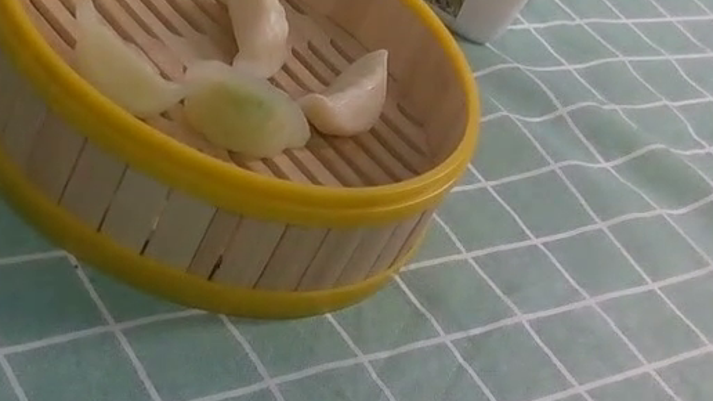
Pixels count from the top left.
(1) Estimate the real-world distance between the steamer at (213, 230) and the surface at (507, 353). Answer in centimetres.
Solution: They're about 16.9 centimetres apart.
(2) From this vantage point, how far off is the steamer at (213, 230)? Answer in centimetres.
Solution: Somewhere near 45.4 centimetres.
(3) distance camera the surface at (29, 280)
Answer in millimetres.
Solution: I'd estimate 456 millimetres.
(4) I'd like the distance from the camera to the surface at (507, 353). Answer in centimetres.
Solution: The surface at (507, 353) sits about 56.2 centimetres away.
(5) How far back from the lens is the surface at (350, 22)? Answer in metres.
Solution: I'd say 0.598 metres.
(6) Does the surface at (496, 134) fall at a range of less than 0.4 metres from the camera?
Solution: no
